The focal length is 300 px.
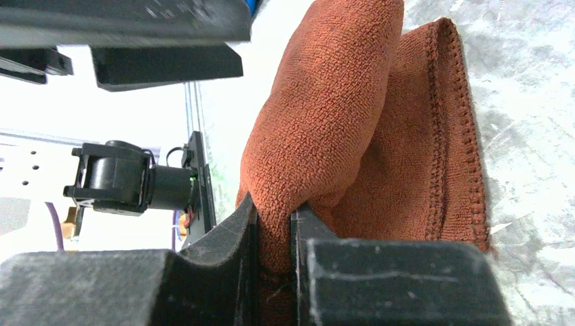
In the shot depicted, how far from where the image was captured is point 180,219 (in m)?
0.44

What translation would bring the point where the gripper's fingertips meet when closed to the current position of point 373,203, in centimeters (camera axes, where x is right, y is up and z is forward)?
(5.1, -0.5, 1.5)

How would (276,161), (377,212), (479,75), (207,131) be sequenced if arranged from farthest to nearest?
(207,131) → (377,212) → (479,75) → (276,161)

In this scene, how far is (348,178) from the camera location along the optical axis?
125 mm

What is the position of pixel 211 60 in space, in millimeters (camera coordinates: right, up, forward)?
(-47, 58, 169)

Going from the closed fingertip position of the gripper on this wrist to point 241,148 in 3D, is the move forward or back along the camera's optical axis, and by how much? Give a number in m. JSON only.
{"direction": "forward", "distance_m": 0.196}

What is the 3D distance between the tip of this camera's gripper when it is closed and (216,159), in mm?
280

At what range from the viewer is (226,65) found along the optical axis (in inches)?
6.75

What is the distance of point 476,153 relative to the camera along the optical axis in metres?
0.13

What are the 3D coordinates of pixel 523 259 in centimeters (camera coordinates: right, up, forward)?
(8.9, -3.8, 11.2)

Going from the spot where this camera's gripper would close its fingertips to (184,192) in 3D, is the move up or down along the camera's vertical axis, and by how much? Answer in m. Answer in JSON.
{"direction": "down", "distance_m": 0.024}

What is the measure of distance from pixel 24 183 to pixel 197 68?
28.4 cm

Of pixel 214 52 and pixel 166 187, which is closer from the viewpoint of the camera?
pixel 214 52

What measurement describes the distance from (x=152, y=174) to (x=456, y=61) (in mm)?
368

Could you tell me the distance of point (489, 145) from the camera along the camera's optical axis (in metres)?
0.13

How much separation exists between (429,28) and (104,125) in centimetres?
68.5

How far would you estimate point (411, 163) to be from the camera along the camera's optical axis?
0.15 m

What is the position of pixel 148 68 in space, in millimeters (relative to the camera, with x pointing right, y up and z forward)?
(-79, 51, 161)

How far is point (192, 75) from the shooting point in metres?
0.17

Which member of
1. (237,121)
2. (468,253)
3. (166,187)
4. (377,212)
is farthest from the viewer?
(166,187)

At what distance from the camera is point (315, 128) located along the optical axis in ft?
0.37

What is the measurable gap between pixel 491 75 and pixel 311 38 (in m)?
0.08

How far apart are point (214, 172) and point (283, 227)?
0.33 meters

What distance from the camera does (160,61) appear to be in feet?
0.53

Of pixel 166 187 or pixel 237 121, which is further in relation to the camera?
pixel 166 187

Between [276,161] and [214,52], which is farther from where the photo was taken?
[214,52]

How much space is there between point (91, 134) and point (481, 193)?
0.72 metres
